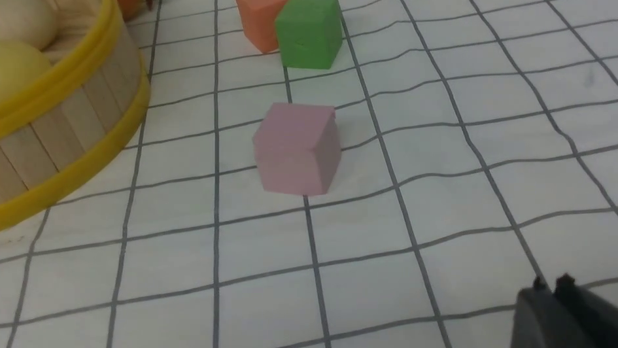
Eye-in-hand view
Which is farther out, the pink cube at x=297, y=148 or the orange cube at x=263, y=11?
the orange cube
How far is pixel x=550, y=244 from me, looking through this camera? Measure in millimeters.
about 268 mm
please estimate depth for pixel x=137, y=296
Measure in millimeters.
about 286 mm
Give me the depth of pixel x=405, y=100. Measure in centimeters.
about 36.2 cm
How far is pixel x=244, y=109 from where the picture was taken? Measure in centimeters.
about 38.3 cm
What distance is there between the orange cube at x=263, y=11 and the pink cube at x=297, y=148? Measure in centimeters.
about 15.0 cm
